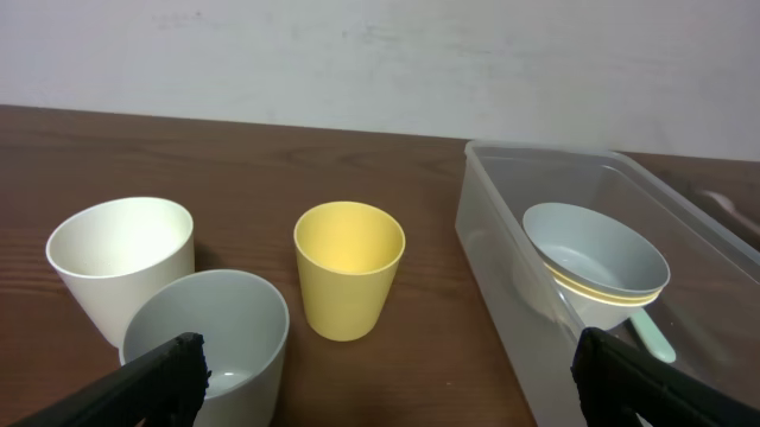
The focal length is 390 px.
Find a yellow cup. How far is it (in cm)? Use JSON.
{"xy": [349, 237], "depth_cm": 30.2}
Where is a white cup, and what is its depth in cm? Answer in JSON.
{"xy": [120, 253], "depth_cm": 26.7}
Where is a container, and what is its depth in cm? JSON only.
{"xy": [703, 312], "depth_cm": 30.9}
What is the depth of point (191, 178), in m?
0.44
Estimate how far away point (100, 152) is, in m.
0.46
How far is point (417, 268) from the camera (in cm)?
36.8
